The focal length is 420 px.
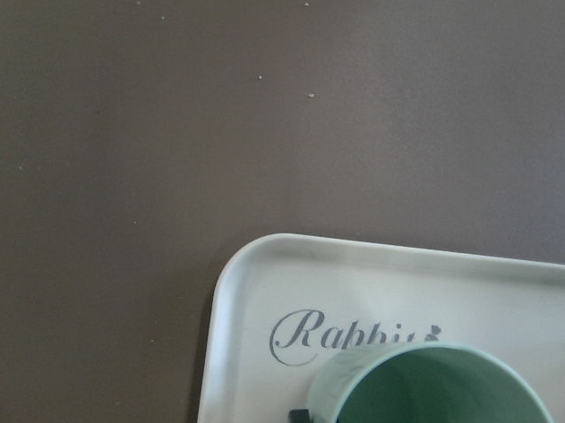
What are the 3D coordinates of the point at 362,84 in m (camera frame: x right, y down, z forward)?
(0.047, -0.076, 0.248)

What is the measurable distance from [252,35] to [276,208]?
10.7 centimetres

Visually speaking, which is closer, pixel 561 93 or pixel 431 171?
pixel 431 171

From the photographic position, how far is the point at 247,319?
0.207 m

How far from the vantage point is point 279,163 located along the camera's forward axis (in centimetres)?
23.1

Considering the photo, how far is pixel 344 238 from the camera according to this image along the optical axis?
22.4 centimetres

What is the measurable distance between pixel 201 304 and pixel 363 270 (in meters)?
0.085

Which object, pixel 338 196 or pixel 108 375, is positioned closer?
pixel 108 375

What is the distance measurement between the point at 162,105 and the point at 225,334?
129mm

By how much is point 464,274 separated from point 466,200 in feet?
0.141

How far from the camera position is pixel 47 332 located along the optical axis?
7.78 inches

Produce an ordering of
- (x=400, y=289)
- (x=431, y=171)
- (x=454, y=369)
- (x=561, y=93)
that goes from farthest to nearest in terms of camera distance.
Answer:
(x=561, y=93) > (x=431, y=171) > (x=400, y=289) > (x=454, y=369)

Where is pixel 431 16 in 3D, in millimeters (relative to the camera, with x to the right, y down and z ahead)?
(95, -125, 265)

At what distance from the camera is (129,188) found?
8.60 inches

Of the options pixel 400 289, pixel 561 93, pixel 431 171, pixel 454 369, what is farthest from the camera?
pixel 561 93

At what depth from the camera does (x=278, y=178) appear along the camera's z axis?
228 millimetres

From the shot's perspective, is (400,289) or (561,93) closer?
(400,289)

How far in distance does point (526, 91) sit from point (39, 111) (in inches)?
11.26

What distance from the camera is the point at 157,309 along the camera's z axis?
8.08 inches

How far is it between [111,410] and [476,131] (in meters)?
0.247

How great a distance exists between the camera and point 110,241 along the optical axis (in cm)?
21.1

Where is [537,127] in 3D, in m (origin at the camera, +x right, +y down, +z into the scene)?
(0.156, -0.051, 0.254)

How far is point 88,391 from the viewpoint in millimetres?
193
